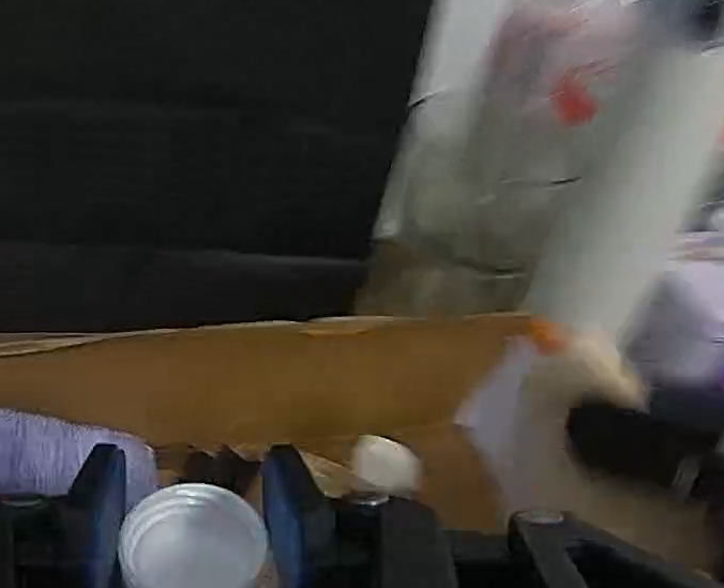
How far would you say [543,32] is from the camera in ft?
1.334

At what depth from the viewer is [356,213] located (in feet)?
1.072

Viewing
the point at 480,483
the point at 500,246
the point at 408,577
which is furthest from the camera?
the point at 500,246

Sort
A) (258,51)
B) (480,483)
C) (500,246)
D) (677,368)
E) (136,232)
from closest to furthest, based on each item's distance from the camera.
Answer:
(258,51) < (136,232) < (480,483) < (677,368) < (500,246)

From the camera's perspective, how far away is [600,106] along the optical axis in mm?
366

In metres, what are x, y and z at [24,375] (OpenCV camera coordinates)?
(-0.113, 0.028, 0.252)

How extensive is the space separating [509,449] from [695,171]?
0.503 feet

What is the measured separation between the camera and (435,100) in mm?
397

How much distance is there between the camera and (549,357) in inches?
12.40

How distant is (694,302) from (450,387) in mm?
146

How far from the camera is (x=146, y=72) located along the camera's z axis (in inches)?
10.51

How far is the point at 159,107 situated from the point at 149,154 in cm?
2.0

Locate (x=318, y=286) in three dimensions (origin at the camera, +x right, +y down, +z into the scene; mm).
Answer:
(-19, -3, 343)

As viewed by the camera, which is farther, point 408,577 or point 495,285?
point 495,285

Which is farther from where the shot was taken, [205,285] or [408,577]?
[205,285]

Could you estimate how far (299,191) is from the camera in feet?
1.026

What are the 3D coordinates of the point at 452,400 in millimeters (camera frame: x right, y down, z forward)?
(40, 46, 349)

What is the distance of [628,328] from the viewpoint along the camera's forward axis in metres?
0.415

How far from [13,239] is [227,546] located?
0.691 ft

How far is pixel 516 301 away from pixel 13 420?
0.267 m

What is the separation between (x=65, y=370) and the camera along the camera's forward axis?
25.8 centimetres

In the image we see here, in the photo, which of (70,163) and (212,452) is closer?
(70,163)

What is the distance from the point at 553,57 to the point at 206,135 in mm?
208
